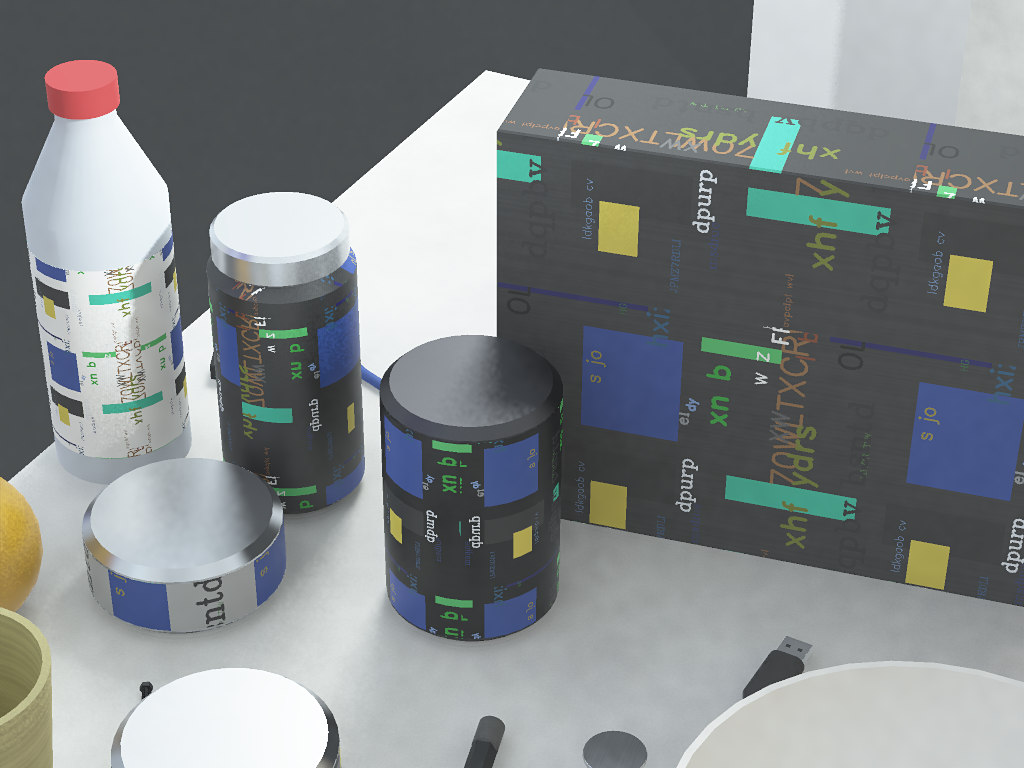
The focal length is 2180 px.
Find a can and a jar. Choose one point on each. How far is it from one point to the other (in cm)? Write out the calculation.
Can: pixel (471, 486), depth ~ 85.9 cm
Jar: pixel (288, 346), depth ~ 92.3 cm
Offset in the image plane ~ 9.7 cm
Depth offset = 92.3 - 85.9 = 6.4 cm
Straight-line distance = sqrt(offset in the image plane**2 + depth offset**2) = sqrt(9.7**2 + 6.4**2) = 11.6 cm
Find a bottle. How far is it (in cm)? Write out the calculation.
Position in the image: (104, 285)
Opposite edges: (32, 280), (174, 261)
Apparent size = sqrt((174 - 32)**2 + (280 - 261)**2) = 143 px
Physical size ~ 6.2 cm
Depth = focal length * physical size / apparent size = 2180 * 6.2 / 143 = 94.5 cm
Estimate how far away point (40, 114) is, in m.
2.73
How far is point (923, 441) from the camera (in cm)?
89.8
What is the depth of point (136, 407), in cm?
97.8
